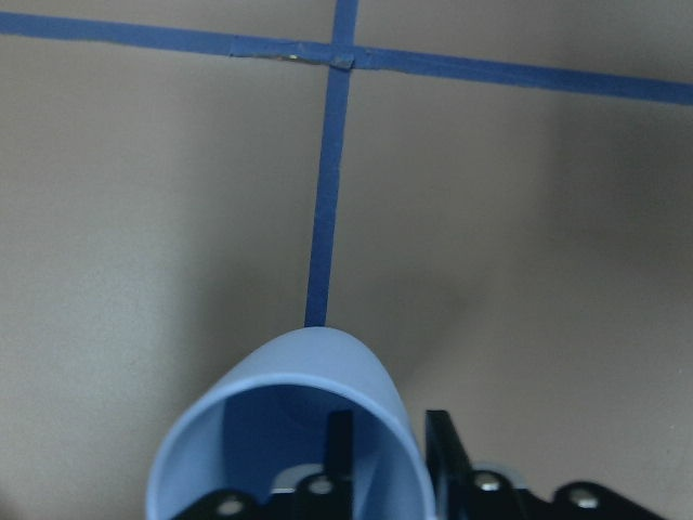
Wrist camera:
Input: How much distance separates the camera from the spot at [3, 23]?
Output: about 8.8 inches
Input: In this picture, how far from the camera is the spot at [291, 389]?
Output: about 9.1 inches
Input: Now determine: the spot at [328, 346] or the spot at [628, 230], which is farther from the camera?
Output: the spot at [628, 230]
Input: Quick one: depth of the spot at [283, 438]?
Output: about 8.5 inches
Input: Report the depth value at the spot at [349, 361].
Output: about 7.0 inches
Input: What's the camera depth reading for the spot at [315, 202]?
Output: about 9.3 inches
Input: In three-dimensional space, how far apart are the spot at [328, 346] and the spot at [283, 438]?
Output: about 2.2 inches
